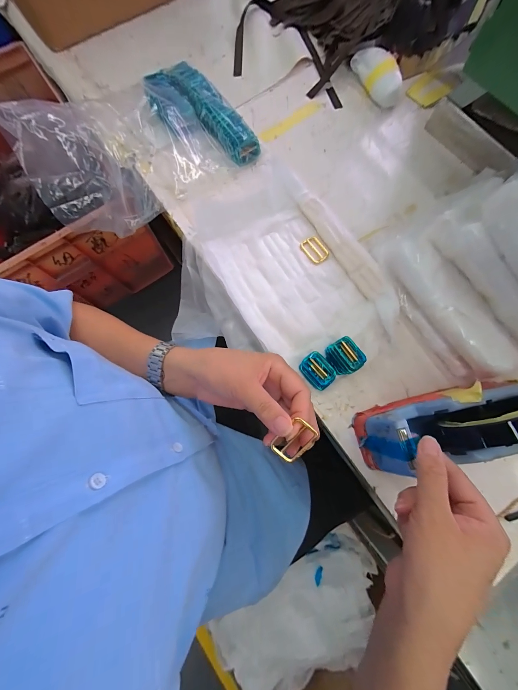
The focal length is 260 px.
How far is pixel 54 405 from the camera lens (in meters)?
0.186

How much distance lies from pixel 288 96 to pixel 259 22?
200mm

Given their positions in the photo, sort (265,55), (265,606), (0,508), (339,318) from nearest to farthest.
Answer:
(0,508) < (339,318) < (265,55) < (265,606)

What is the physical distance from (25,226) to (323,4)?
1329 mm

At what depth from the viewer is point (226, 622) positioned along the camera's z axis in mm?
628

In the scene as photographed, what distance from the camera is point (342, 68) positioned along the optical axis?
499 millimetres

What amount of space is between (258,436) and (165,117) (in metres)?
0.548

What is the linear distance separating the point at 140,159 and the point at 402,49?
19.81 inches

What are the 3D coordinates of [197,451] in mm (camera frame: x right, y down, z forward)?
(-68, 117, 290)

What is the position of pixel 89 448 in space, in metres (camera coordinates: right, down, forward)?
(-0.124, 0.076, 0.193)

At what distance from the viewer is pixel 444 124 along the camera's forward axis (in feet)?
1.484

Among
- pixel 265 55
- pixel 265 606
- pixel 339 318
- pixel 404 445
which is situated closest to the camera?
pixel 404 445

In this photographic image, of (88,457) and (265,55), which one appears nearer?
(88,457)

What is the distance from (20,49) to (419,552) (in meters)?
1.726

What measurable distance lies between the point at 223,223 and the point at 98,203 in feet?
0.630

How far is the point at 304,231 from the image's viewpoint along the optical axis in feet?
1.417

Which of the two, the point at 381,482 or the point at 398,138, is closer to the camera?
the point at 381,482

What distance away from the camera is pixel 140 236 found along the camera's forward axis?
976 millimetres

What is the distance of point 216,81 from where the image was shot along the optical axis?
518 mm

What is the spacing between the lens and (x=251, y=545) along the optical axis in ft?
1.253

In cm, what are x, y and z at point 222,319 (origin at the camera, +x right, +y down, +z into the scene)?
(-5.6, -3.8, 40.2)

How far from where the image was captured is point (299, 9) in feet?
1.785

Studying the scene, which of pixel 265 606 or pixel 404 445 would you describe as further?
pixel 265 606
